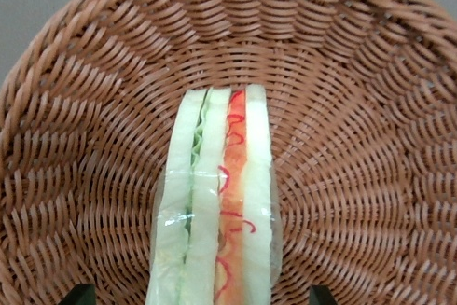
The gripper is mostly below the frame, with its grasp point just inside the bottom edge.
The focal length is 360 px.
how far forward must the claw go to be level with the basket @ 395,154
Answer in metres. 0.076m or so.
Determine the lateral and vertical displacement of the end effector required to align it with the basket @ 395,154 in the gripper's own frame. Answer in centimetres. Shift 11.7cm right and 5.4cm up.
